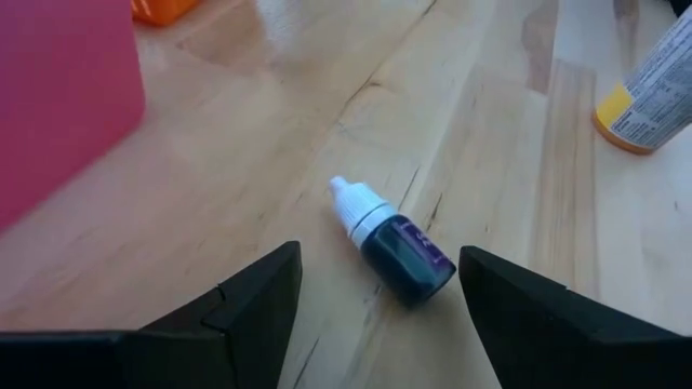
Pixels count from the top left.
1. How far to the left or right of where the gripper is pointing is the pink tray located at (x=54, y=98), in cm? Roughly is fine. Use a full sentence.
Relative to the jaws, the side-to-side position of the pink tray located at (x=54, y=98) is 9 centimetres to the left.
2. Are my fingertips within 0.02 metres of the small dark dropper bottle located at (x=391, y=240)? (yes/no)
Yes.
